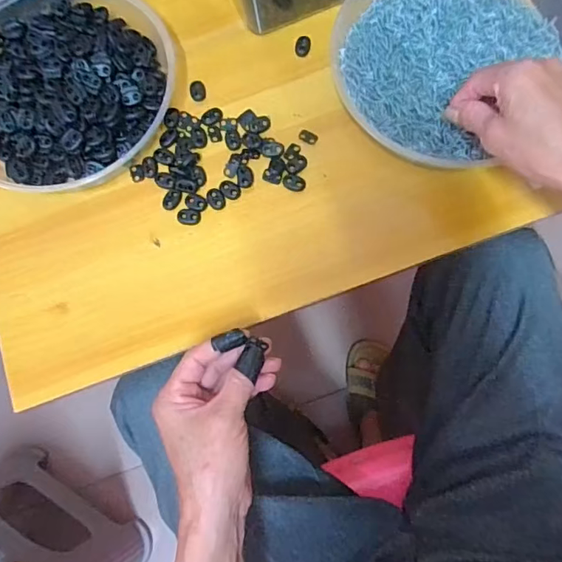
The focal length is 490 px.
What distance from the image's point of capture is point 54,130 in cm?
44.8

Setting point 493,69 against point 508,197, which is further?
point 508,197

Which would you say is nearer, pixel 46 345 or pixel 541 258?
pixel 46 345

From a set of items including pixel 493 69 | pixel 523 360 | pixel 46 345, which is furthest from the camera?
pixel 523 360

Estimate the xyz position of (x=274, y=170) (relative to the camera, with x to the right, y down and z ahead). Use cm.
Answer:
(-0.7, -10.5, 46.4)

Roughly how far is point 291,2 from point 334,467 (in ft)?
1.77

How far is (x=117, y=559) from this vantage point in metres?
0.77

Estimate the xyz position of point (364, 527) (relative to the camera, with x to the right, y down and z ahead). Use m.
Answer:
(0.085, 0.253, 0.506)

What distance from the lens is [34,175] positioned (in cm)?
46.1

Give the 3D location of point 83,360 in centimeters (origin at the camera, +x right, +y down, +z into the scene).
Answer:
(-18.0, 7.2, 43.0)

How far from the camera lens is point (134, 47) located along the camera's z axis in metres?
0.48

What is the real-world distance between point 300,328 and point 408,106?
51.5 cm

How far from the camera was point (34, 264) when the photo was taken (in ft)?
1.47

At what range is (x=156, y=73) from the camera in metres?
0.48

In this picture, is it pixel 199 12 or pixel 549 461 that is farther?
pixel 199 12

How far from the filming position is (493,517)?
0.47m

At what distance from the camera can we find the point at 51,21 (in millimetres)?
486

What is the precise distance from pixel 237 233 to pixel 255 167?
67 mm

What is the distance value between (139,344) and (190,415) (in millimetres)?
122

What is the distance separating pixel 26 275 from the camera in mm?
444

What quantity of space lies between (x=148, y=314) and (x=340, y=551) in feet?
0.98

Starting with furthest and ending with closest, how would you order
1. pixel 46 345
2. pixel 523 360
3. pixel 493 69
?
1. pixel 523 360
2. pixel 46 345
3. pixel 493 69

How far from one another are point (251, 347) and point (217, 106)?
255mm
